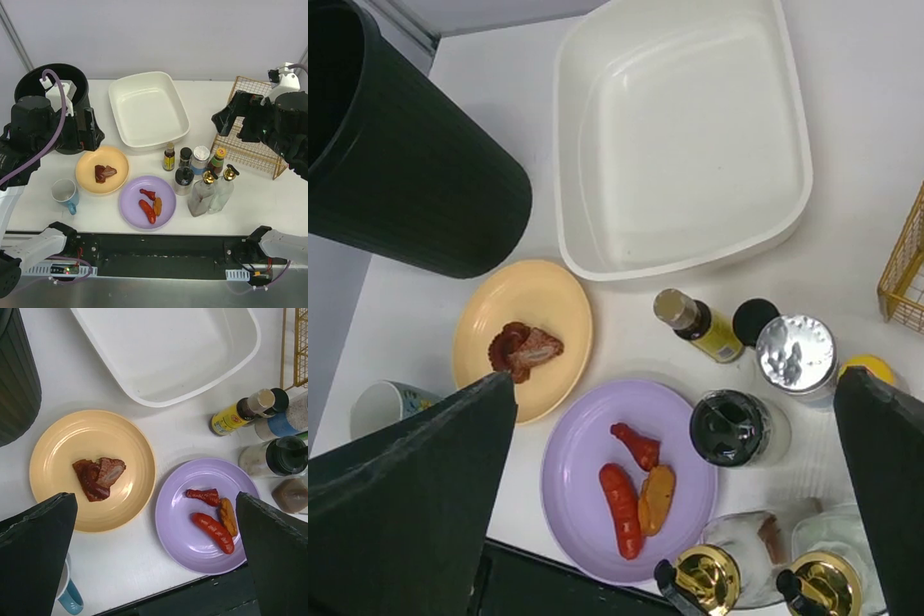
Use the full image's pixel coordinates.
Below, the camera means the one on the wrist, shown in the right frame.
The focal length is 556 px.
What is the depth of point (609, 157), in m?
0.70
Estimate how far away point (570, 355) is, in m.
0.64
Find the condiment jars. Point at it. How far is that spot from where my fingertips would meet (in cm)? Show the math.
Where the fingertips would meet: pixel (673, 379), depth ≈ 14.9 cm
Condiment jars: pixel (795, 353), depth ≈ 39.6 cm
Forward = object depth − fingertip depth = 39.6 − 14.9 = 24.7 cm
Right of the fingertips ≈ 8.5 cm
Down from the fingertips ≈ 1.1 cm
Distance = √(forward² + right² + down²) = √(24.7² + 8.5² + 1.1²) = 26.1 cm
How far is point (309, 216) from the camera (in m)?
0.52
